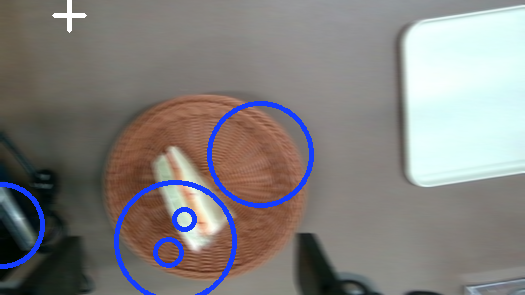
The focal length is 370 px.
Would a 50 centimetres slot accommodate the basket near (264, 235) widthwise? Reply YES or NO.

YES.

